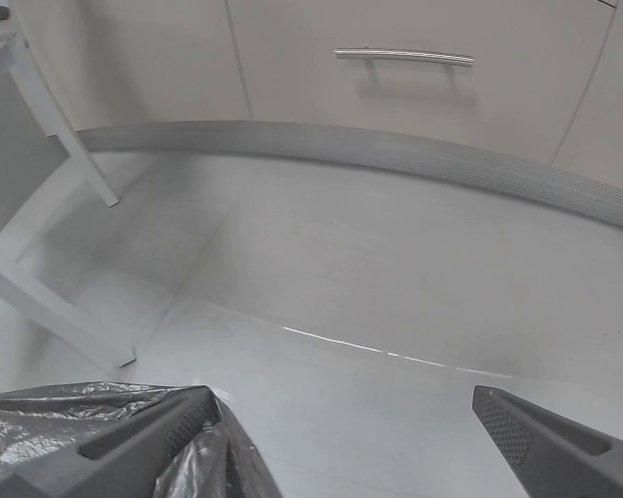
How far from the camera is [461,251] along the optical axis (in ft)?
1.171

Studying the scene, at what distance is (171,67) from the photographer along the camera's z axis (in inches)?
14.99

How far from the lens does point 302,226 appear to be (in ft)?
1.373

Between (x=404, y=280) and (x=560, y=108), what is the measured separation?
1.000ft

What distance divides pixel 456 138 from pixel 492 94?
78mm

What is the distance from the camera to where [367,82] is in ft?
1.045

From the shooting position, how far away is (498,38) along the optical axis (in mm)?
215

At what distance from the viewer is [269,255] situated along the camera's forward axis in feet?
1.283

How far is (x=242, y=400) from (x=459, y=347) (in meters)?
0.251

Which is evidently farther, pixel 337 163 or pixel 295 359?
pixel 337 163

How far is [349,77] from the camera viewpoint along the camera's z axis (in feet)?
1.055

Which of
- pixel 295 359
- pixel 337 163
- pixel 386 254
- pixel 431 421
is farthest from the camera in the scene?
pixel 337 163

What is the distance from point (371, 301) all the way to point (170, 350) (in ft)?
0.857

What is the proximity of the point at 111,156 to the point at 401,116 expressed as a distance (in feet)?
2.561

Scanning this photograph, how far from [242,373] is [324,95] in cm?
37.1

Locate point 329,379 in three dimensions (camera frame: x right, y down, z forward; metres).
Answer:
(0.018, 0.140, 0.278)

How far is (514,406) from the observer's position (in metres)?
0.063

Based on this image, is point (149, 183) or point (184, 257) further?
point (149, 183)

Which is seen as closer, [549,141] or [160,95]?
[549,141]

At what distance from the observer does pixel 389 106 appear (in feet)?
1.094

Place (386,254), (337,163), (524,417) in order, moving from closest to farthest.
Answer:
(524,417), (386,254), (337,163)

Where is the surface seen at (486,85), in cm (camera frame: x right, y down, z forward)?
(20.7, -20.1, 26.2)

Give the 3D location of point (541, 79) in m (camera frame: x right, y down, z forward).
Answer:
(0.265, -0.203, 0.224)
